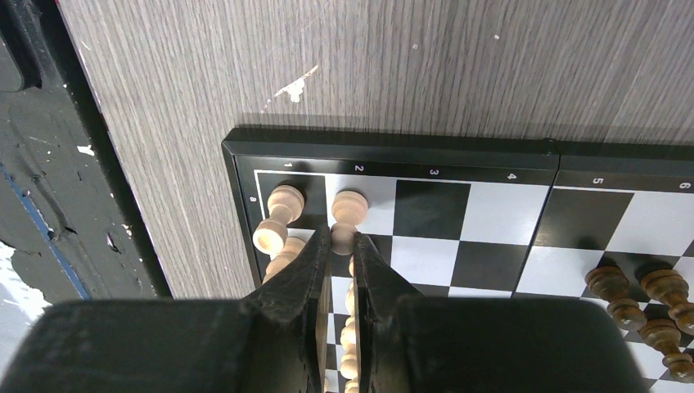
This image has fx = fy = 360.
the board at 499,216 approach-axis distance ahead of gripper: 0.5 in
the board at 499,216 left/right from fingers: right by 2.8 in
